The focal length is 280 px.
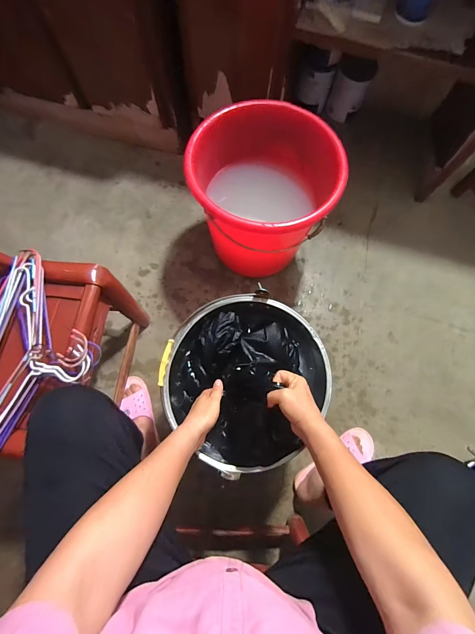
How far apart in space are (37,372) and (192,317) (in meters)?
0.293

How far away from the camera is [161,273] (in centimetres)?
93.2

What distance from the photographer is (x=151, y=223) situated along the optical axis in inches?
38.99

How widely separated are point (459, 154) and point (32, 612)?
3.921 ft

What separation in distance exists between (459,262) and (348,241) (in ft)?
1.164

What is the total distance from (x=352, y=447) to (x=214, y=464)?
1.420 ft

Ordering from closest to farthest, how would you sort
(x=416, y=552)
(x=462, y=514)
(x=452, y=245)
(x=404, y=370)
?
(x=416, y=552) < (x=462, y=514) < (x=404, y=370) < (x=452, y=245)

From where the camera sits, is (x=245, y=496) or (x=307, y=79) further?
(x=307, y=79)

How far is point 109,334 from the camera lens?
87.3 centimetres

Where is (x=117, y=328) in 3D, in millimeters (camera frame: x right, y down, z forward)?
(-378, 36, 897)

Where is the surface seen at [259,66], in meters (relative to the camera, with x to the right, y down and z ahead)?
(0.056, -0.648, 0.737)

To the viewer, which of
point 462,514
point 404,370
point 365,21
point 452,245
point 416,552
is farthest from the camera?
point 452,245

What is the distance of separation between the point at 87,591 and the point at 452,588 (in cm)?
34.1

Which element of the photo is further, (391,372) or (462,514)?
(391,372)

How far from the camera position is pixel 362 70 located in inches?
36.83

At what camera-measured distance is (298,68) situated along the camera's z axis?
0.956m

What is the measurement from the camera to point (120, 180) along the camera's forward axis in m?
1.007

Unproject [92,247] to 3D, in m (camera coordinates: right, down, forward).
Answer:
(-0.485, -0.233, 0.951)

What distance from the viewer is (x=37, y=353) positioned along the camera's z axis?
1.666 feet

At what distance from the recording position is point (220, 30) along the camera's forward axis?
70.8 centimetres

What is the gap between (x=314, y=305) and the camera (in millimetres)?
907

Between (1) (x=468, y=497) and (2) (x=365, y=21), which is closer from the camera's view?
(1) (x=468, y=497)

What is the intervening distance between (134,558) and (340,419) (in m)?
0.633
